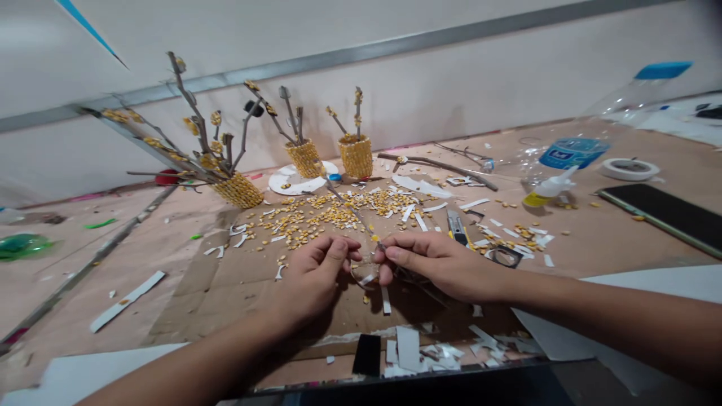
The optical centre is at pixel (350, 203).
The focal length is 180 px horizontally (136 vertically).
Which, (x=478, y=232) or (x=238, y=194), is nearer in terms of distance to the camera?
(x=478, y=232)

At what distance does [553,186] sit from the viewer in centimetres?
28.7

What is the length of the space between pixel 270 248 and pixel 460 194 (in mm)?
412

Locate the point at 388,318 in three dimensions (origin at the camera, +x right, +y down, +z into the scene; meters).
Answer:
(0.047, 0.192, 0.223)

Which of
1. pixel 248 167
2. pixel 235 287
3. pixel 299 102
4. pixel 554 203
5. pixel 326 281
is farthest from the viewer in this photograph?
pixel 248 167

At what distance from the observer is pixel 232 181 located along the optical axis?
1.243 feet

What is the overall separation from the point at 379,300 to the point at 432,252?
0.13 metres

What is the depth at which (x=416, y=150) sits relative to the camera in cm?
54.9

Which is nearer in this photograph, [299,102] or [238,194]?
[238,194]

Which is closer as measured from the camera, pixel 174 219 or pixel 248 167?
pixel 174 219

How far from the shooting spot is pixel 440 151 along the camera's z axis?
1.728ft

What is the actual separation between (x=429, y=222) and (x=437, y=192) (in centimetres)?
10.7

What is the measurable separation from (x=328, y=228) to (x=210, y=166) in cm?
23.6

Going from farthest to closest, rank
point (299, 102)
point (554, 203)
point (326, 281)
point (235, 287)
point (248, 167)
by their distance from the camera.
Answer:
point (248, 167), point (299, 102), point (554, 203), point (235, 287), point (326, 281)

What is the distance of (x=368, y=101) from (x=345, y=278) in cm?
56.7

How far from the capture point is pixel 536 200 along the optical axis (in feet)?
1.05

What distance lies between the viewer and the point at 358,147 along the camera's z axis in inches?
15.14

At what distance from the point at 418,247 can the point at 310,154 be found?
38.4 centimetres

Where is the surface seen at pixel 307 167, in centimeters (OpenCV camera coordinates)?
(-11.6, -12.7, 47.4)

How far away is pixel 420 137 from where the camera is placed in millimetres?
560

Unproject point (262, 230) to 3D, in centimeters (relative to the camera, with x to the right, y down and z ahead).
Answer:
(-18.8, 7.8, 37.7)

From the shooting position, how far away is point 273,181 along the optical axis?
525mm

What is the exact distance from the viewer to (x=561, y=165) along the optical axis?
30.9 centimetres
